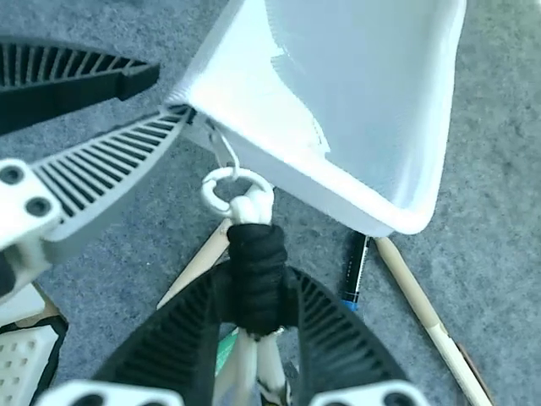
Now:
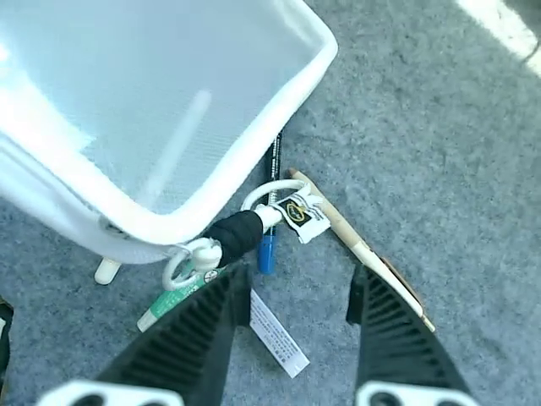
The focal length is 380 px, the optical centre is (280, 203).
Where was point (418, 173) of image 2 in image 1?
[512, 258]
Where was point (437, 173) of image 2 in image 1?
[533, 262]
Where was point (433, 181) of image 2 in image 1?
[527, 270]
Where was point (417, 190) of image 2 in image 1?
[508, 277]
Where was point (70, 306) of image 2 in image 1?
[125, 332]
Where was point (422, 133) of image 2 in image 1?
[525, 215]
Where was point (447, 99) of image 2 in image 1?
out of view
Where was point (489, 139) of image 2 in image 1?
out of view
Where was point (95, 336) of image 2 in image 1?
hidden
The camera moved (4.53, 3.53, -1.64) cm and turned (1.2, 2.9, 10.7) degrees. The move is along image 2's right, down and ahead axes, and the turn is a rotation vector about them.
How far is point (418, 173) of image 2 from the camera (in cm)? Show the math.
Match in image 1: (512, 258)
Lens distortion: small
Without the rotation = (512, 258) rotated by (-1.2, -2.9, -10.7) degrees = (494, 223)
Parallax in x = 494 − 418 = 76 px
Pixels from centre = 494 − 280 = 214 px
Depth = (focal length × move right − pixels from centre × move ahead) ÷ parallax = (380 × 4.53 − 214 × (-1.64)) ÷ 76 = (1721.4 − (-350.96)) ÷ 76 = 2072.36 ÷ 76 = 27.3 cm
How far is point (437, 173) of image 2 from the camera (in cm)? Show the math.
Match in image 1: (533, 262)
Lens distortion: small
Without the rotation = (533, 262) rotated by (-1.2, -2.9, -10.7) degrees = (514, 223)
Parallax in x = 514 − 437 = 77 px
Pixels from centre = 514 − 280 = 234 px
Depth = (focal length × move right − pixels from centre × move ahead) ÷ parallax = (380 × 4.53 − 234 × (-1.64)) ÷ 77 = (1721.4 − (-383.76)) ÷ 77 = 2105.16 ÷ 77 = 27.3 cm
